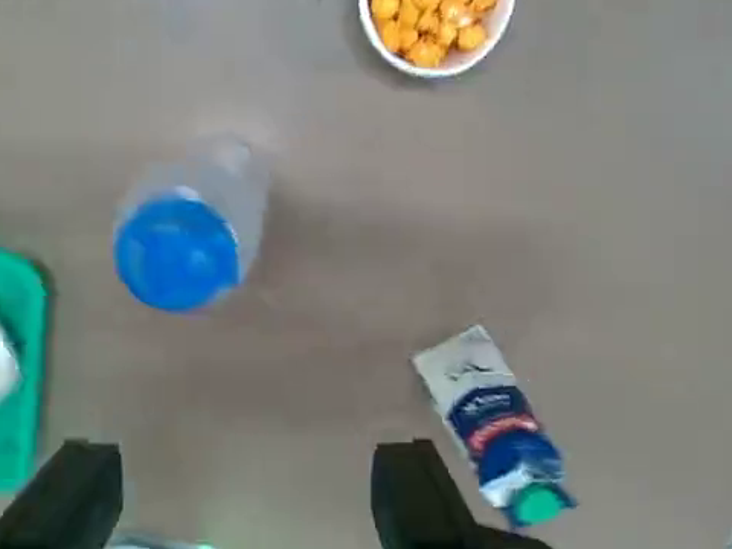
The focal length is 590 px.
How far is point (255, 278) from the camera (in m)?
0.573
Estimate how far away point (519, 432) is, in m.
0.420
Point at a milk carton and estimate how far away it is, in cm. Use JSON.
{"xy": [497, 424], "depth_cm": 43.2}
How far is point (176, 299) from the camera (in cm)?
31.7
